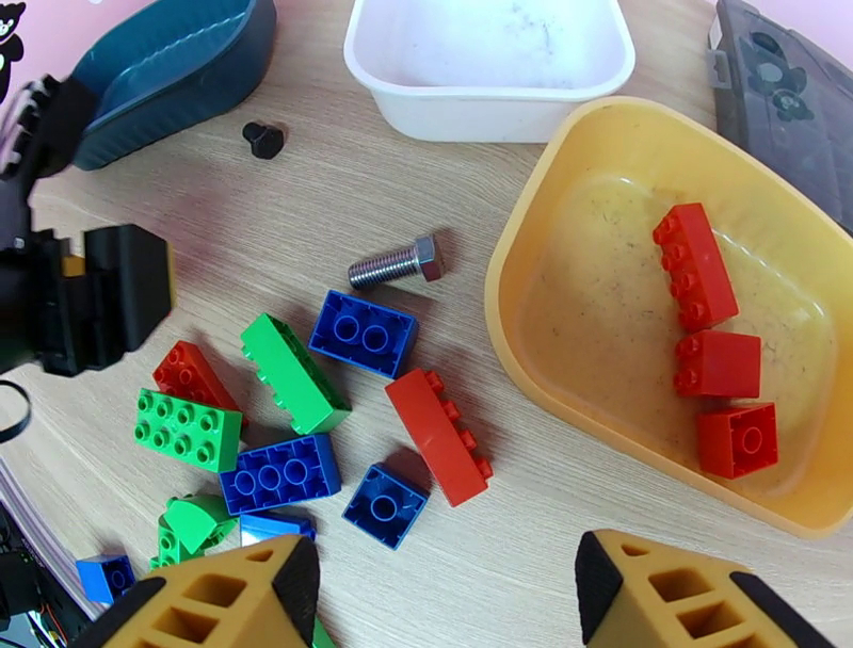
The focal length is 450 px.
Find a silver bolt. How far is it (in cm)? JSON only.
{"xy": [398, 263], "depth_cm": 23.0}
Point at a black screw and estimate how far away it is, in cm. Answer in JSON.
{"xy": [262, 139], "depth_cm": 25.2}
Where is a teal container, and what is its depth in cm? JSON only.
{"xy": [171, 63], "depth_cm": 30.6}
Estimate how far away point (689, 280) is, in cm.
20.1
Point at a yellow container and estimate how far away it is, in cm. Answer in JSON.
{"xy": [533, 352], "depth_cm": 22.8}
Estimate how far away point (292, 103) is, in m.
0.279
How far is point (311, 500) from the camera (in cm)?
22.8
